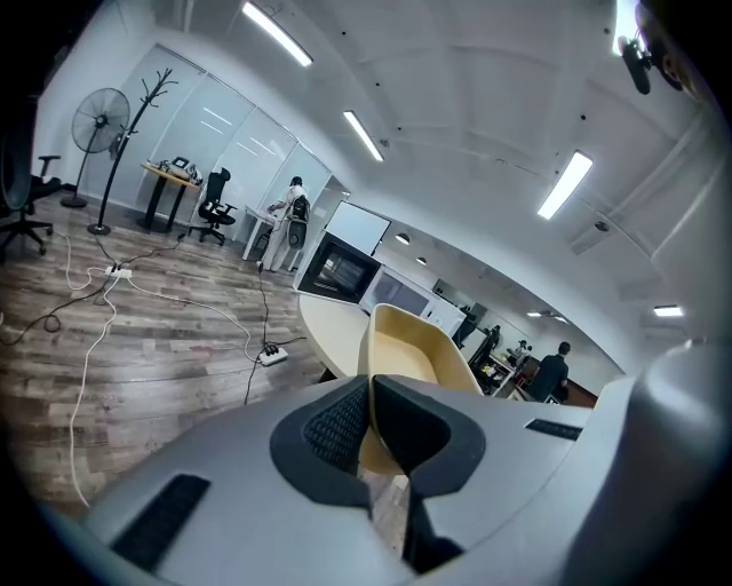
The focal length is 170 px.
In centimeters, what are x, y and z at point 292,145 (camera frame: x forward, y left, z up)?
(257.5, 144.8, 283.4)

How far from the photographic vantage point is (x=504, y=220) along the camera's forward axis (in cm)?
268.0

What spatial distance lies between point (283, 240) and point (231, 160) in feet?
5.71

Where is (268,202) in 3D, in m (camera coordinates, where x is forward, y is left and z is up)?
(2.938, 1.978, 1.816)

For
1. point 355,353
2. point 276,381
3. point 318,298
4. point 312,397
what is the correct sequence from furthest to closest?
1. point 276,381
2. point 318,298
3. point 355,353
4. point 312,397

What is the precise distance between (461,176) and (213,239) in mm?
4825

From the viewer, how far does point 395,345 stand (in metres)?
0.19

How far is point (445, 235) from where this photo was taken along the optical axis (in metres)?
3.30

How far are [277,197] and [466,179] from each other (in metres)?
3.90

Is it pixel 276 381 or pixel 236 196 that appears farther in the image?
pixel 236 196

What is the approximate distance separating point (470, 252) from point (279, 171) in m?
4.05

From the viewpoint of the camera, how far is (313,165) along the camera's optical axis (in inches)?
123.36

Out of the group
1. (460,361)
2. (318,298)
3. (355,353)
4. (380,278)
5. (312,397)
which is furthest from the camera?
(380,278)

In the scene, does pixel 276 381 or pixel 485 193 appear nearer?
pixel 276 381

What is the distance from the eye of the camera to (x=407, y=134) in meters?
2.47

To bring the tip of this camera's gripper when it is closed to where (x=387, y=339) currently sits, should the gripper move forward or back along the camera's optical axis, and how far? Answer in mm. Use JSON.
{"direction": "forward", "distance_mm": 80}

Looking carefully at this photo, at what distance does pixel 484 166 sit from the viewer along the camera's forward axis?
7.628ft

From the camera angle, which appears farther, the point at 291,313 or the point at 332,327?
the point at 291,313

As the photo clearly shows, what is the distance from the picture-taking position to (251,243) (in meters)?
2.36

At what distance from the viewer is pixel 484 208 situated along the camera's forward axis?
9.441 feet

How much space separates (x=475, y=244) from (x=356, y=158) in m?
3.41

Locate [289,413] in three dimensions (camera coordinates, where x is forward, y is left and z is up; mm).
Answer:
(64, 34, -54)

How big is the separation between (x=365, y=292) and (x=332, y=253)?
294 millimetres

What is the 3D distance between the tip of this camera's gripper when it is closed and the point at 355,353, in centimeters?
37.6

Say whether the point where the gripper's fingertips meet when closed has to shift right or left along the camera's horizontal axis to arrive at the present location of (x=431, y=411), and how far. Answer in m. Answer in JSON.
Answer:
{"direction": "right", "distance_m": 0.020}

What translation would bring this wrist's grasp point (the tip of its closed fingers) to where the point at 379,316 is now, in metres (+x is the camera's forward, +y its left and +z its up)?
(0.075, -0.005, 0.028)

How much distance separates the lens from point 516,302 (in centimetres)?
337.2
